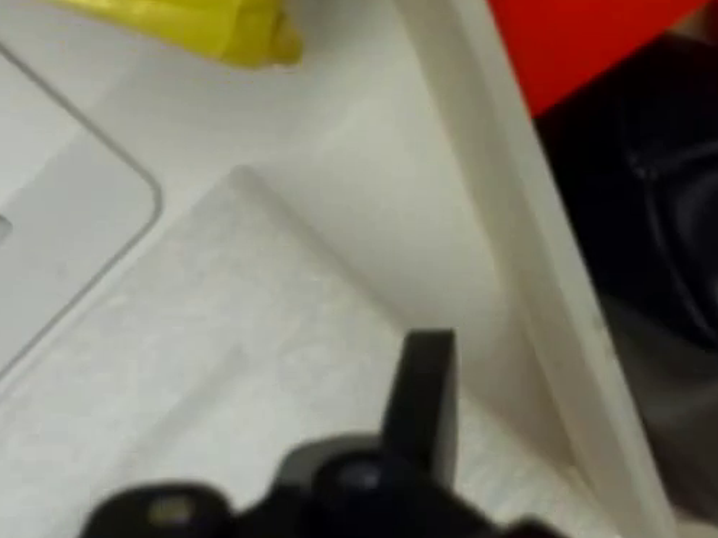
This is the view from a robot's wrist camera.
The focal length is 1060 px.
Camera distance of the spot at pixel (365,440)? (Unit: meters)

0.123 m

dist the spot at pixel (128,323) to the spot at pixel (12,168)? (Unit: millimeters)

34 mm

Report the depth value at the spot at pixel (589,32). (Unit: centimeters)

16.3 cm

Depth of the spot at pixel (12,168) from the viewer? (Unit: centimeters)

20.1 cm

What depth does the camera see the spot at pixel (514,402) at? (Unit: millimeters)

220 mm

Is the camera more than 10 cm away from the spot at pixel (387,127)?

yes

